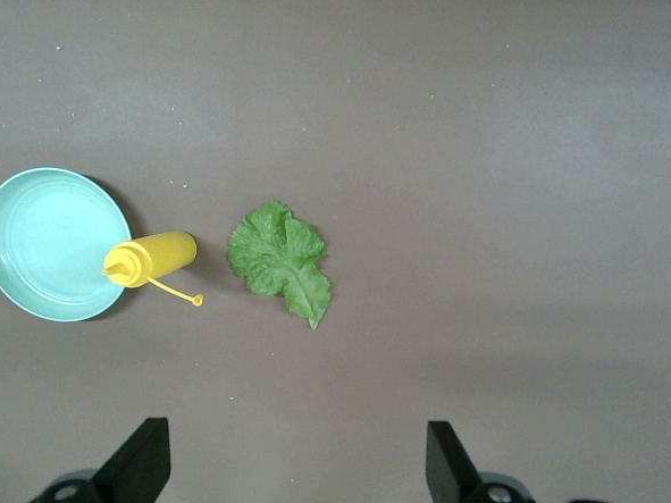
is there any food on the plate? No, the plate has no food on it.
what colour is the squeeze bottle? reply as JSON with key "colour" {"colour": "yellow"}
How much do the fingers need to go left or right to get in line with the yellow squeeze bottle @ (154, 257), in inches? left: 6.8 in
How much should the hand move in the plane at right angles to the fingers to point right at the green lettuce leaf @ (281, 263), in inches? left: 1.9 in / up: 0.9 in
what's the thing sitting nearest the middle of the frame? a lettuce leaf
